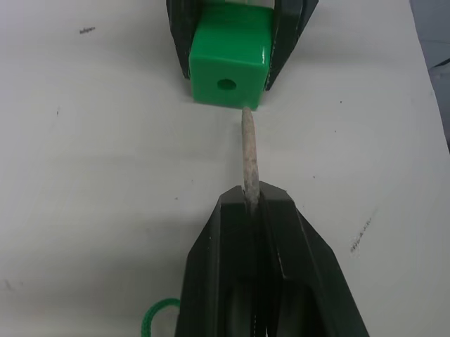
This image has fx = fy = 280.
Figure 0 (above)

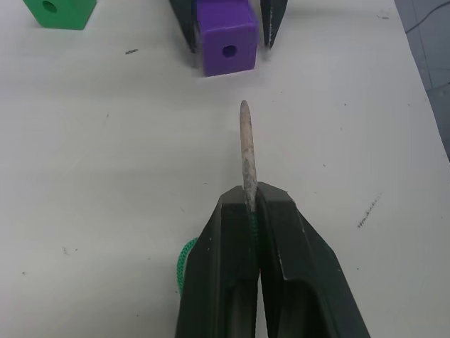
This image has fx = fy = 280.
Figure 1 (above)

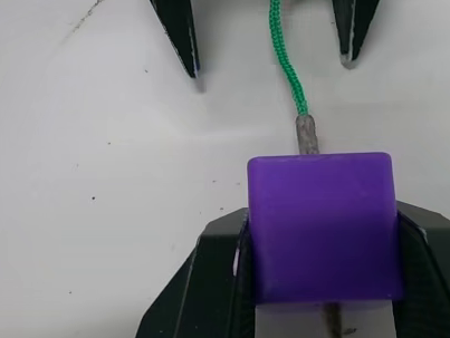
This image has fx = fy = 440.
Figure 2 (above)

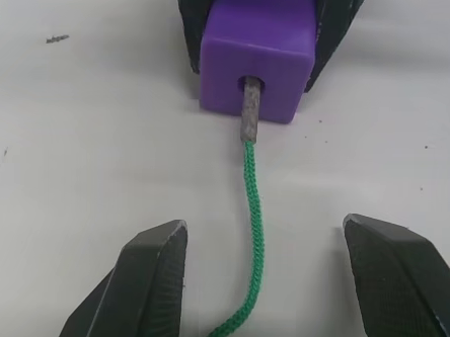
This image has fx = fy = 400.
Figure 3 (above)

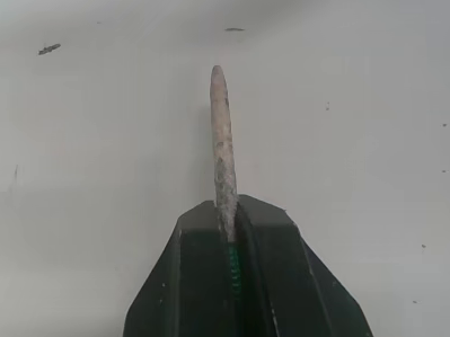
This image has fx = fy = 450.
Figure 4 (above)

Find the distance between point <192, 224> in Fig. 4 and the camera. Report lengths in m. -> 0.081
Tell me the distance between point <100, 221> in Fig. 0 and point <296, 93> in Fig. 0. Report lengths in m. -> 0.095
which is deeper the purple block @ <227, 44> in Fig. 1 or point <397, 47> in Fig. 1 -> point <397, 47> in Fig. 1
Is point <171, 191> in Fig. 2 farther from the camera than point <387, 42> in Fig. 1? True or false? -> false
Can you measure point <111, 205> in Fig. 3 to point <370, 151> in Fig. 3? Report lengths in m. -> 0.074
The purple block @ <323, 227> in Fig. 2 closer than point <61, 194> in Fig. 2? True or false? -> true
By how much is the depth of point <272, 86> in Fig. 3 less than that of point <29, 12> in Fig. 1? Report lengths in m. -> 0.074
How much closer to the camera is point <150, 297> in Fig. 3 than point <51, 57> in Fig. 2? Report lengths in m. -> 0.067
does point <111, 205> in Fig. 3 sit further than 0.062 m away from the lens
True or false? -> true
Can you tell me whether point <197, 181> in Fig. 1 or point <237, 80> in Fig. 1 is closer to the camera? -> point <197, 181> in Fig. 1
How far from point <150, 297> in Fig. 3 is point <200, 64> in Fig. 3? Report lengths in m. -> 0.065
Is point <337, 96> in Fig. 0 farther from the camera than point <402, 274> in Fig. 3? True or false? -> true
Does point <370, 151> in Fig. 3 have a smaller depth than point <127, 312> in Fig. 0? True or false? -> false
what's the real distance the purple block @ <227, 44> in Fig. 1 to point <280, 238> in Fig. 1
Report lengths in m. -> 0.104
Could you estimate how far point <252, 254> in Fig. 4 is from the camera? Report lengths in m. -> 0.073
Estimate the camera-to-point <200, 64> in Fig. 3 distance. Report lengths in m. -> 0.107
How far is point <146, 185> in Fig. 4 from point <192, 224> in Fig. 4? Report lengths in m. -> 0.040
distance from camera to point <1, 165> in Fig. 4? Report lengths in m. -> 0.121
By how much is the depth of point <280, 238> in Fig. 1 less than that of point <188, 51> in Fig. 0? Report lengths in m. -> 0.037
